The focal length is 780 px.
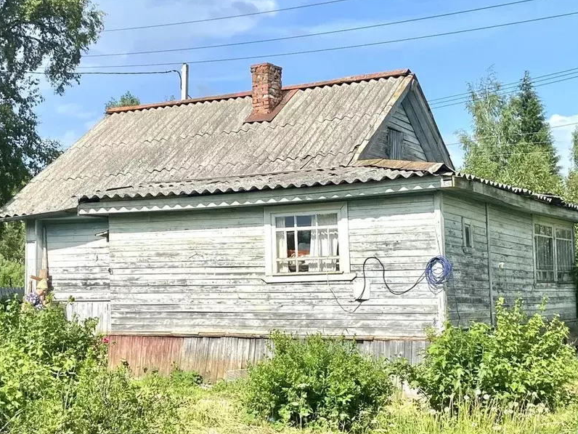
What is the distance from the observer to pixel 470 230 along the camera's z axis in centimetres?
1361

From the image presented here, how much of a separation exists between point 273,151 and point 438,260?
495 centimetres

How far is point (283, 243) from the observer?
1364cm

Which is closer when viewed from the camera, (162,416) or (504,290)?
(162,416)

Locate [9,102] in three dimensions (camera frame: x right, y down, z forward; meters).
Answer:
(-9.70, -3.95, 27.25)

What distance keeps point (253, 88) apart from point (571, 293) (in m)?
8.81

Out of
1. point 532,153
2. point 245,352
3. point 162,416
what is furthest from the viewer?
point 532,153

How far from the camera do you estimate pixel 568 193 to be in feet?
72.8

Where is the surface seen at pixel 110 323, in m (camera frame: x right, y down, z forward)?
(-3.73, 2.21, 16.25)

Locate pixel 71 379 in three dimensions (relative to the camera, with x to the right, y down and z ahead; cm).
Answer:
(-216, 162, 775)

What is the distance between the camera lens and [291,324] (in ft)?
44.1

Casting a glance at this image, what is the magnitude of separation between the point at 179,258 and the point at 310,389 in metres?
5.59

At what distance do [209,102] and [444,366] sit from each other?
37.9 feet

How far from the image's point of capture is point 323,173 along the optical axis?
1362 cm

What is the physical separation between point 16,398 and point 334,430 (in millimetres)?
3531

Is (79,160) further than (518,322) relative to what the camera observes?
Yes

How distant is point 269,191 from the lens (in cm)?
1320

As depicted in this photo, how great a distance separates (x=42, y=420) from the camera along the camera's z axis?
6.37 metres

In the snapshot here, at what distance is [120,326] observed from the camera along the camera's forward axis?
14.9 meters

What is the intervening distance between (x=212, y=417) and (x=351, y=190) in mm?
4454

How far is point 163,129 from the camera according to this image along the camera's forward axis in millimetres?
18775

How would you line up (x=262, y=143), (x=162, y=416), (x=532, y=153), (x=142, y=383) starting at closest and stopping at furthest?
(x=162, y=416) → (x=142, y=383) → (x=262, y=143) → (x=532, y=153)

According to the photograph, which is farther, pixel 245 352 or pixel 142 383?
pixel 245 352
